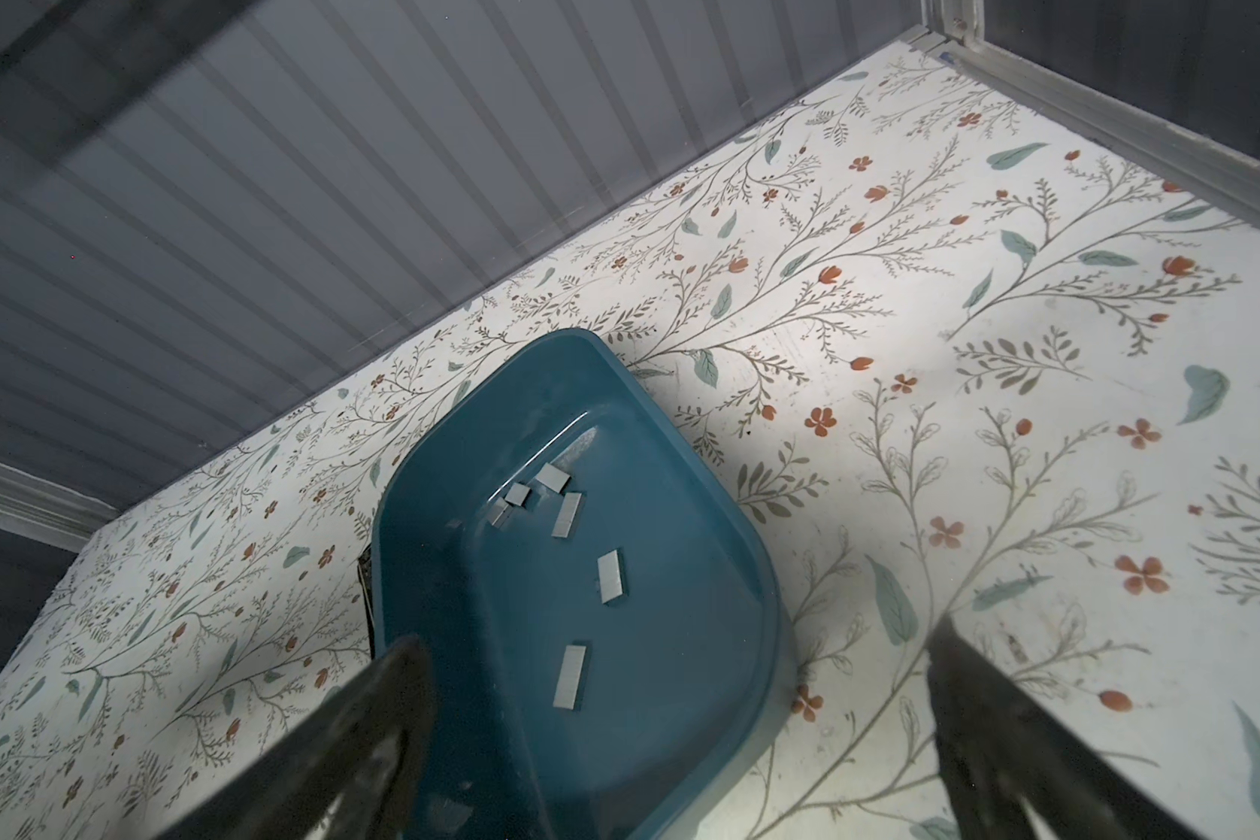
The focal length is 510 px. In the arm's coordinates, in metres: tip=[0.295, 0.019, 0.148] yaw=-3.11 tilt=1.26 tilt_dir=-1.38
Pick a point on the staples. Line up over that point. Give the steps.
Staples: pixel (609, 577)
Going straight down, the gripper lands at: (839, 774)
Offset right in the image ≈ -0.101 m
Offset up in the image ≈ 0.084 m
Image right, in the arm's axes = (cos(yaw), sin(yaw)) = (cos(-3.11), sin(-3.11)) = (-1.000, -0.032)
Image up, in the arm's axes = (-sin(yaw), cos(yaw)) = (0.032, -1.000)
Move = offset right · image right + offset up · image up = -0.101 · (-1.000, -0.032) + 0.084 · (0.032, -1.000) = (0.104, -0.081) m
New position = tip + move = (0.295, 0.019) + (0.104, -0.081) = (0.399, -0.062) m
Distance to move = √(0.104² + (-0.081)²) = 0.132 m
Lined up to begin with (within 0.02 m)? 0.132 ≥ 0.02, so no
